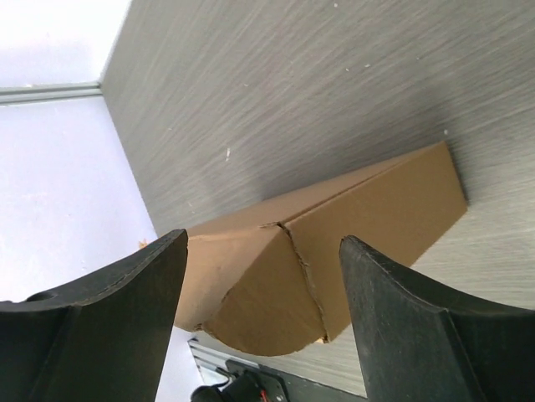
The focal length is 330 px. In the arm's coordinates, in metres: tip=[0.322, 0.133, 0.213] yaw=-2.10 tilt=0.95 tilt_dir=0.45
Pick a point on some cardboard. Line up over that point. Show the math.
Cardboard: at (262, 288)
Going straight down, the gripper lands at: (290, 228)
Offset right in the picture ≈ 0.010 m (measured in the arm's xy plane; from this camera angle, the point appears left of the landing spot)
Offset up in the picture ≈ -0.016 m
Picture right, in the arm's axes = (cos(yaw), sin(yaw)) = (cos(-2.10), sin(-2.10)) = (-0.505, -0.863)
Picture up, in the arm's axes = (-sin(yaw), cos(yaw)) = (0.863, -0.505)
Move = offset right · picture right + offset up · picture up = 0.010 · (-0.505, -0.863) + (-0.016) · (0.863, -0.505) = (-0.019, -0.001) m
Goal = tip + move = (0.322, 0.133) + (-0.019, -0.001) = (0.303, 0.132) m
Distance to move = √((-0.019)² + (-0.001)²) = 0.019 m
Lined up before the move (within 0.02 m)? 0.019 < 0.02, so yes
